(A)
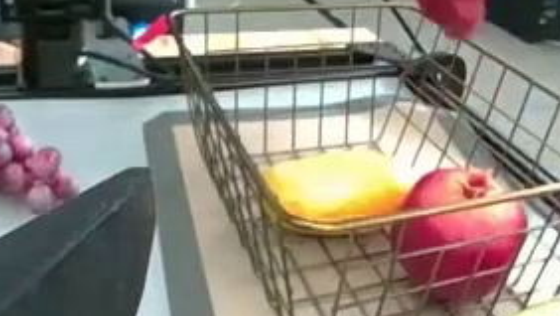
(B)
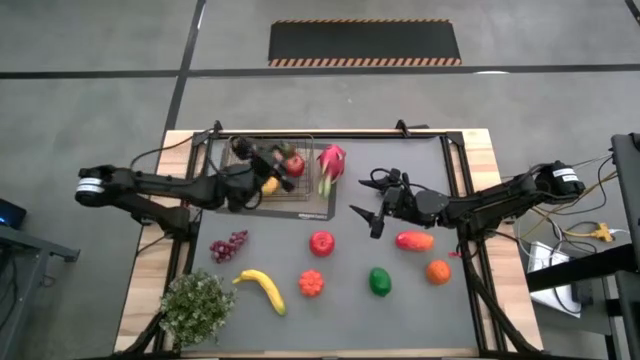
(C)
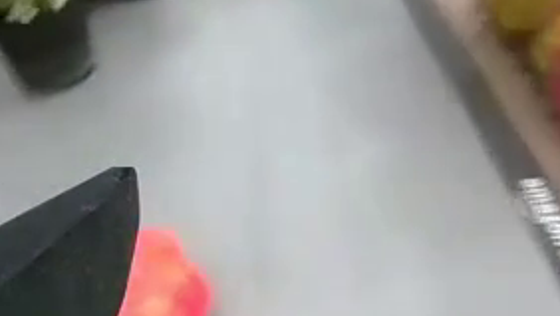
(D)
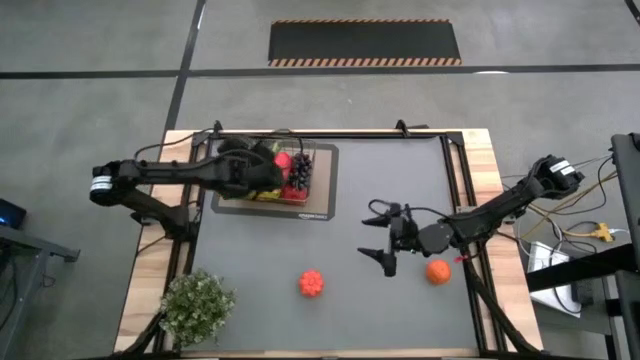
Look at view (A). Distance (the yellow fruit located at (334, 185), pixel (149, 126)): 232 millimetres.
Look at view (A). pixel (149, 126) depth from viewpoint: 583 millimetres.
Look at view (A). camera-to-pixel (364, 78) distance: 685 millimetres.
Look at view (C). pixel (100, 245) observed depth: 94 millimetres.
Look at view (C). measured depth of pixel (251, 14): 577 millimetres.
